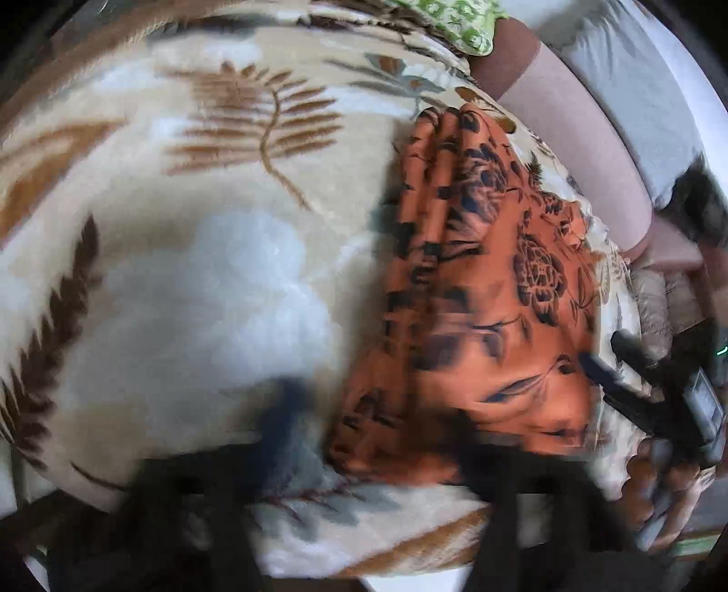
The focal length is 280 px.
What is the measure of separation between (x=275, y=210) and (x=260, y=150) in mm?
47

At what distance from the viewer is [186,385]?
4.17 inches

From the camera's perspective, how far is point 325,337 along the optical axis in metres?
0.14

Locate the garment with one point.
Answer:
(491, 282)

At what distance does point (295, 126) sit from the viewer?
0.520 ft

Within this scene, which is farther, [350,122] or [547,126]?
[547,126]

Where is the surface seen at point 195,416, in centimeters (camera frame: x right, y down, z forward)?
(-7.6, 4.7, 10.5)

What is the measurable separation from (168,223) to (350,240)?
0.337ft

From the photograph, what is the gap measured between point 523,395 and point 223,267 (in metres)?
0.16

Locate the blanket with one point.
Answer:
(204, 273)

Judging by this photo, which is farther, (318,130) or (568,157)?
(568,157)

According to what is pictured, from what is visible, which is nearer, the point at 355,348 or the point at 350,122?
the point at 355,348

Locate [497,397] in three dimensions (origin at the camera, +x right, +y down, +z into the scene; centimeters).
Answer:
(6.4, 4.0, 11.7)

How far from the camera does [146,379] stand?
0.321 feet

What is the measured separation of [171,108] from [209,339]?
0.533ft

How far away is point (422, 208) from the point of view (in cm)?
14.6

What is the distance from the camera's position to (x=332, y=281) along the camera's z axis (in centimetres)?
14.8

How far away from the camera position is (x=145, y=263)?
104 millimetres

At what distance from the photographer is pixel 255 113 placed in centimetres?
14.7
